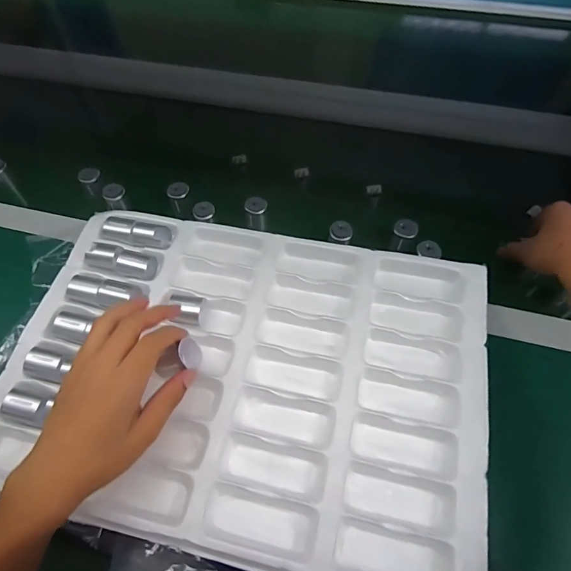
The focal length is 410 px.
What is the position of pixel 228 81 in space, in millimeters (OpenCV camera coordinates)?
(-132, -464, 953)

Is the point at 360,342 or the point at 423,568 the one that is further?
the point at 360,342

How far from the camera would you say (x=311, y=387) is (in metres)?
0.397

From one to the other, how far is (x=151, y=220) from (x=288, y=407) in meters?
0.269

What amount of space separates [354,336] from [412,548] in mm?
185

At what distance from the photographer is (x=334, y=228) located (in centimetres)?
52.8

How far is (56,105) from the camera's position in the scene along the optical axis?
1.151 m

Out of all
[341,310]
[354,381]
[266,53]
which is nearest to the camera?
[354,381]

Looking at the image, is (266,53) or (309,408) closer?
(309,408)

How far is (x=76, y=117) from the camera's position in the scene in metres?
1.161

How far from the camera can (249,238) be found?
0.493m

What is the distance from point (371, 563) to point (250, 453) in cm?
13.1

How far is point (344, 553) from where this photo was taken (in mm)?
317

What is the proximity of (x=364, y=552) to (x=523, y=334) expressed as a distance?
0.454 meters

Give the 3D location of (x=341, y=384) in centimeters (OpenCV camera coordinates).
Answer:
(5.3, 9.5, 38.3)

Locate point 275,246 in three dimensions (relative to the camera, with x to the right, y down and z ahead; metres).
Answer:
(-0.012, -0.043, 0.469)

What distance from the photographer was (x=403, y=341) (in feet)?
1.344

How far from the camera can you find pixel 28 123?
1.161m

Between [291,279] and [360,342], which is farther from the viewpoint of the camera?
[291,279]

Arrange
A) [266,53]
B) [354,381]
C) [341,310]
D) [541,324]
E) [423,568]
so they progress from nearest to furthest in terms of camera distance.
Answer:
[423,568] → [354,381] → [341,310] → [541,324] → [266,53]

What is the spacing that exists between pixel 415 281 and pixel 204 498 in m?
0.304

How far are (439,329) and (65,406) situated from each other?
1.151 ft

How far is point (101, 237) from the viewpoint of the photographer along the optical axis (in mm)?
475
